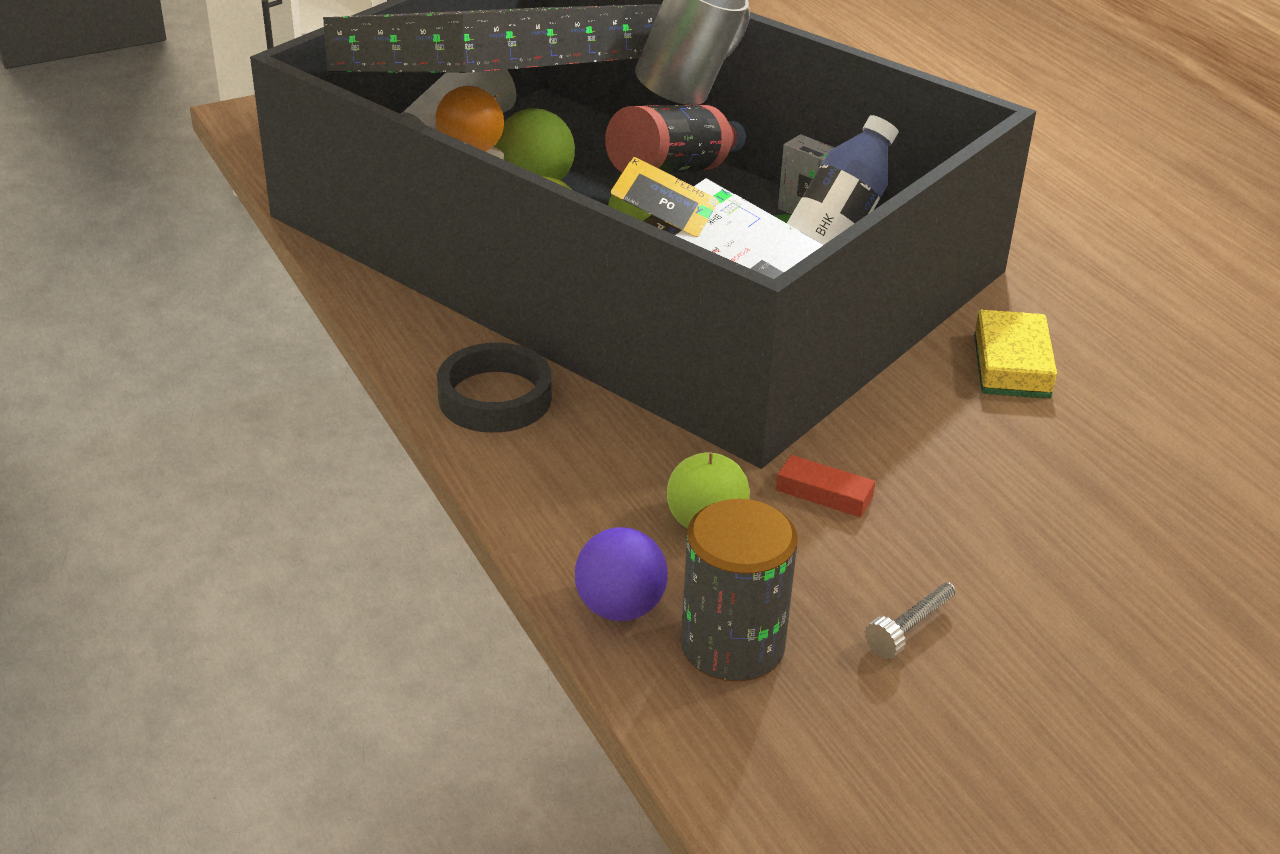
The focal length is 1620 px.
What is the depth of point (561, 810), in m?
1.939
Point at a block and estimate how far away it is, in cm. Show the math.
Position in the image: (825, 485)
Edges: (779, 471), (870, 499)
Apparent size = sqrt((870 - 779)^2 + (499 - 471)^2) = 95 px
Physical size ≈ 7.5 cm
Distance = focal length * physical size / apparent size = 1620 * 7.5 / 95 = 127.9 cm
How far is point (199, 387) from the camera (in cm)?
258.7
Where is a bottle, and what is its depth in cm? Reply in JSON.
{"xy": [672, 137], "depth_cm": 149.3}
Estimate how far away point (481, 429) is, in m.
1.337
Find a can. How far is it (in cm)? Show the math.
Position in the image: (737, 589)
Edges: (731, 680), (745, 499)
Apparent size = sqrt((745 - 731)^2 + (680 - 499)^2) = 182 px
Physical size ≈ 12.6 cm
Distance = focal length * physical size / apparent size = 1620 * 12.6 / 182 = 112.2 cm
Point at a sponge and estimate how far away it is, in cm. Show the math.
Position in the image: (1014, 354)
Edges: (976, 351), (1053, 356)
Apparent size = sqrt((1053 - 976)^2 + (356 - 351)^2) = 77 px
Physical size ≈ 6.6 cm
Distance = focal length * physical size / apparent size = 1620 * 6.6 / 77 = 138.9 cm
